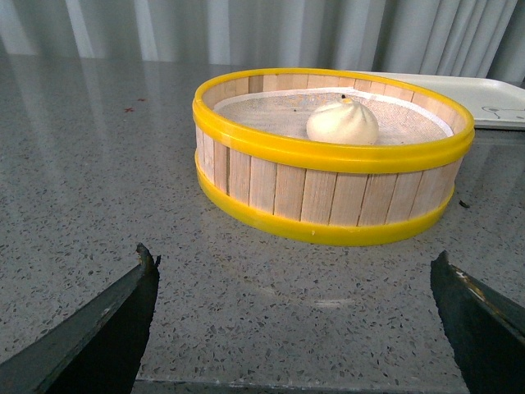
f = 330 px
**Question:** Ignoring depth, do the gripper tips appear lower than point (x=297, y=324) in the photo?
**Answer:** No.

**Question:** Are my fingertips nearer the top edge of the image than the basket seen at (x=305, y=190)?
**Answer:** No.

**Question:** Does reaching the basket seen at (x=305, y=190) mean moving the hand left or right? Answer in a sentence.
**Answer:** Measured against the claw, the basket lies right.

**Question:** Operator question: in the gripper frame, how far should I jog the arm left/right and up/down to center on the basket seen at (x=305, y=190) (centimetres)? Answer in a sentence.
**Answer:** In the gripper's own frame, pointing the fingers straight at the basket seen at (x=305, y=190) calls for a shift of 1.7cm right and 2.2cm down.

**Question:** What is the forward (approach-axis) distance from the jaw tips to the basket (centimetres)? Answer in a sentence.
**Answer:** The fingertips would draw even with the basket after a forward move of 9.3cm.

